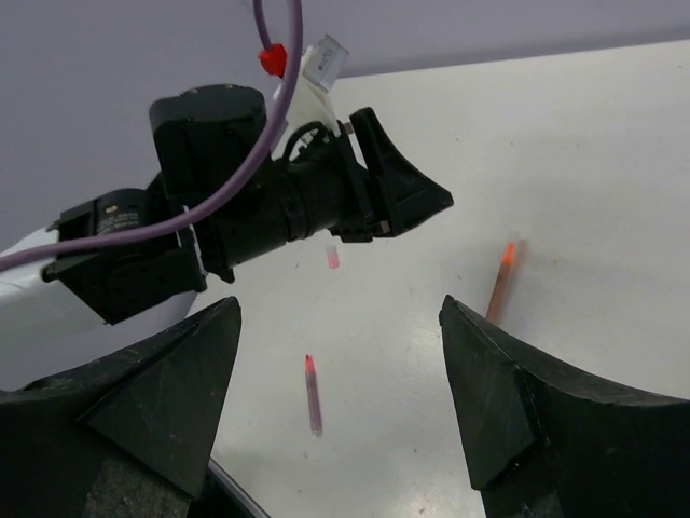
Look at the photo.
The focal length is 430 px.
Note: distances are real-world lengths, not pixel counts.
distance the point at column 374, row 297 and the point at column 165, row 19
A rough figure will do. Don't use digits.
Twenty-three inches
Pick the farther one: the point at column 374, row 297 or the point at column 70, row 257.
The point at column 374, row 297
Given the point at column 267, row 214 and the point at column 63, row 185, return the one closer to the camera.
The point at column 267, row 214
